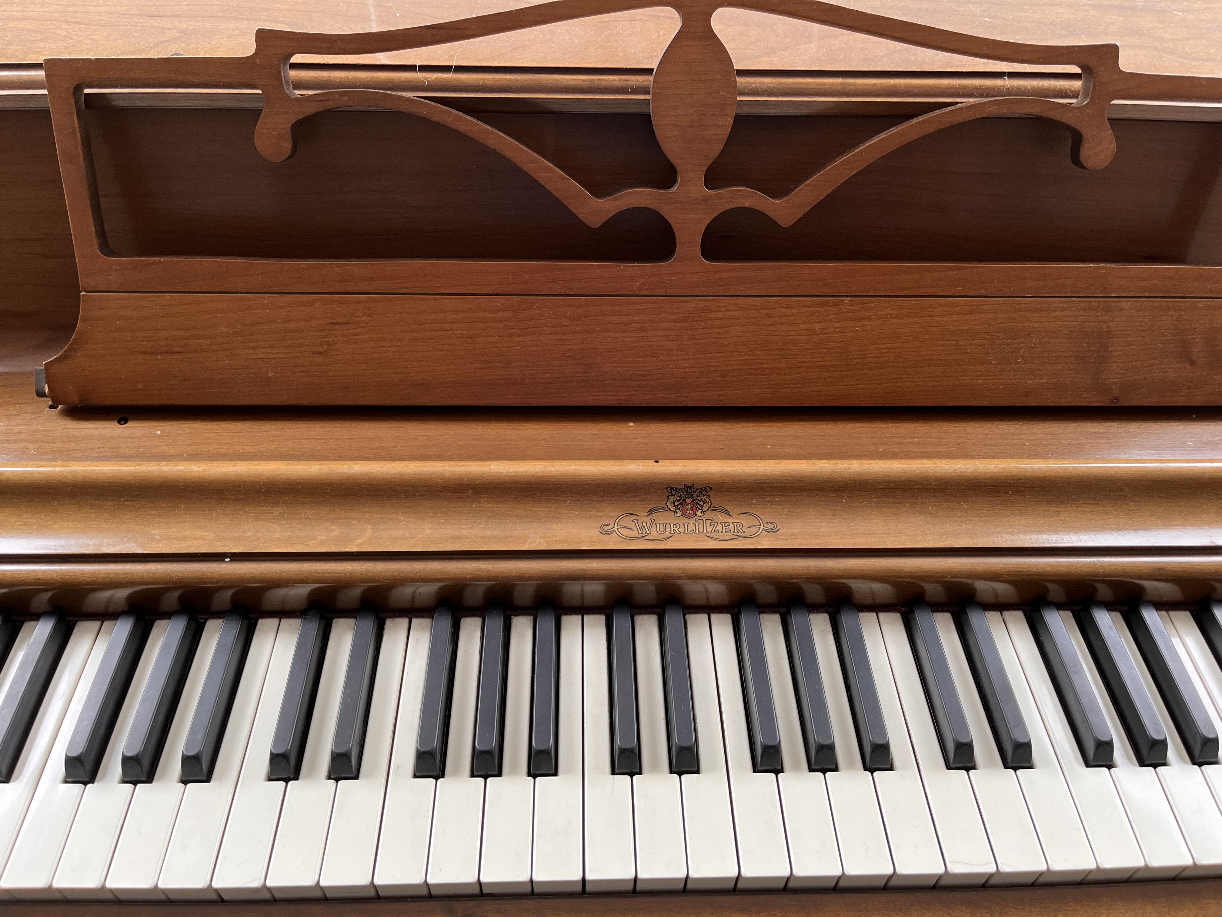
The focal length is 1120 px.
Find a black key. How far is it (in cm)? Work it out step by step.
Location: (104, 700)
Edge pixels: (73, 783), (136, 614)
Size in the image = √((136 − 73)² + (783 − 614)²) = 180 px
Physical size ≈ 8.9 cm
Depth = focal length × physical size ÷ size in the image = 1120 × 8.9 ÷ 180 = 55.4 cm
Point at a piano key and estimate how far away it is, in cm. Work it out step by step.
Location: (567, 777)
Edge pixels: (555, 891), (567, 615)
Size in the image = √((567 − 555)² + (891 − 615)²) = 276 px
Physical size ≈ 13.1 cm
Depth = focal length × physical size ÷ size in the image = 1120 × 13.1 ÷ 276 = 53.2 cm
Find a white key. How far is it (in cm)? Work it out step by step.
Location: (257, 789)
Edge pixels: (237, 899), (286, 618)
Size in the image = √((286 − 237)² + (899 − 618)²) = 285 px
Physical size ≈ 13.3 cm
Depth = focal length × physical size ÷ size in the image = 1120 × 13.3 ÷ 285 = 52.3 cm
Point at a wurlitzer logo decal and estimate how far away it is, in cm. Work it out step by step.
Location: (689, 520)
Edge pixels: (599, 526), (775, 522)
Size in the image = √((775 − 599)² + (526 − 522)²) = 176 px
Physical size ≈ 9.3 cm
Depth = focal length × physical size ÷ size in the image = 1120 × 9.3 ÷ 176 = 59.2 cm
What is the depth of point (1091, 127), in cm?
56.6
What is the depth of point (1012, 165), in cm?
62.1
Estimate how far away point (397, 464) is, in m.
0.594
